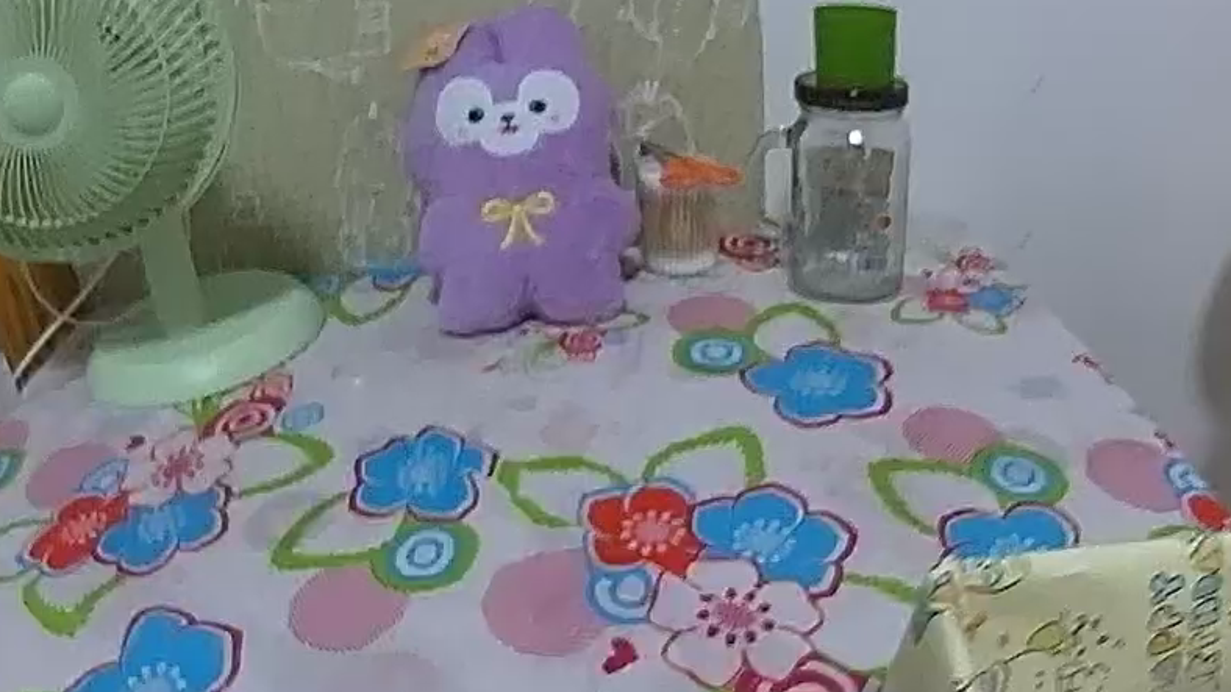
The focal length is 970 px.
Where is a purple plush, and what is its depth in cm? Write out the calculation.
Pixel: (525, 224)
Edge pixels: (414, 184), (612, 157)
Apparent size = √((612 − 414)² + (184 − 157)²) = 200 px
True size ≈ 12.8 cm
Depth = focal length × true size / apparent size = 970 × 12.8 / 200 = 62.1 cm
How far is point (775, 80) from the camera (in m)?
0.662
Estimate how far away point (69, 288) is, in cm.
69.0
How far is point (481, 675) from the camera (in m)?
0.357
